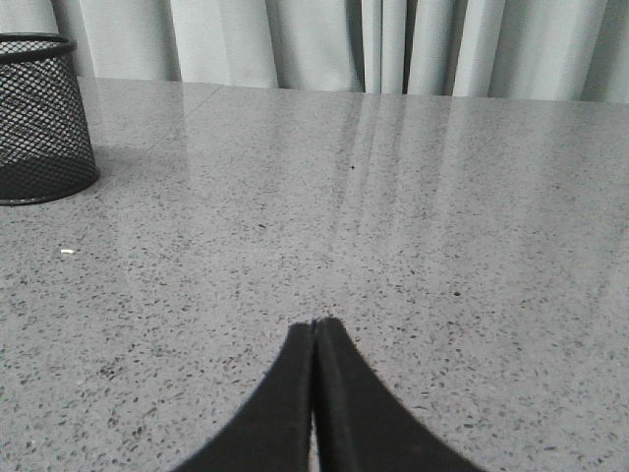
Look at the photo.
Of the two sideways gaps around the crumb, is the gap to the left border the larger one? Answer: no
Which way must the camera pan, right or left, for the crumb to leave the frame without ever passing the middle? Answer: right
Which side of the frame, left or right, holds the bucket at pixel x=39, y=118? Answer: left
